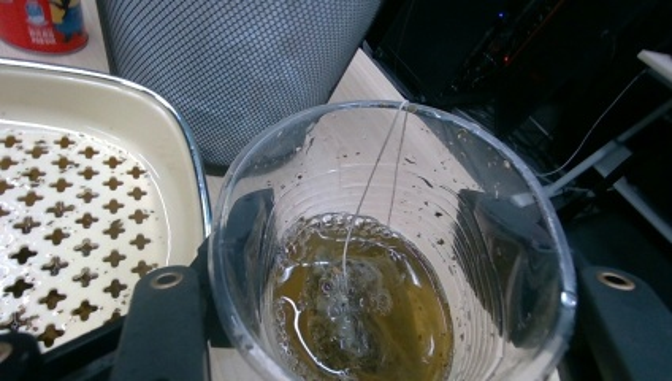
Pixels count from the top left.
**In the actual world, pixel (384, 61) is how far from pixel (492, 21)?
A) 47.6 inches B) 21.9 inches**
B

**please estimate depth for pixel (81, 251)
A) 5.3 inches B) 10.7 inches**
A

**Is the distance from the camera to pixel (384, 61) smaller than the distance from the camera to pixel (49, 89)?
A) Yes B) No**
B

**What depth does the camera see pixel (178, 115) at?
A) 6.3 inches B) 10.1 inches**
A

